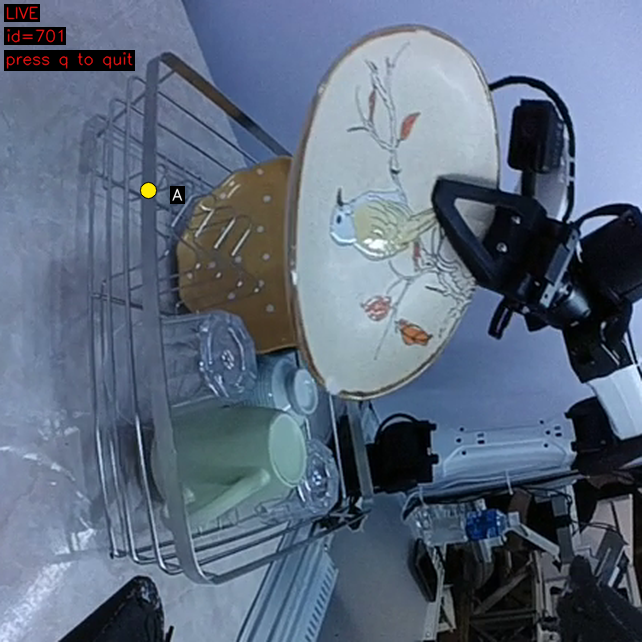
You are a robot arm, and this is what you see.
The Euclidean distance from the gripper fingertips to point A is 30.3 centimeters.
